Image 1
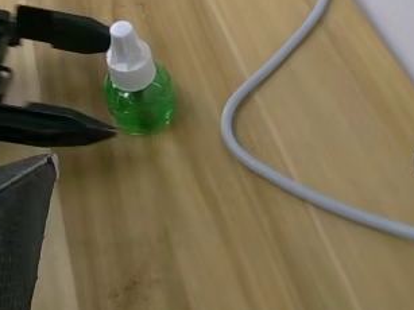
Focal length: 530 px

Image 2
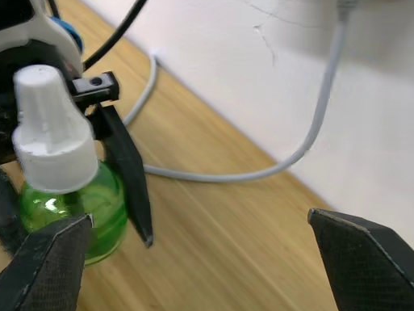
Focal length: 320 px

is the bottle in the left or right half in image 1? left
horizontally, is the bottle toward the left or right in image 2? left
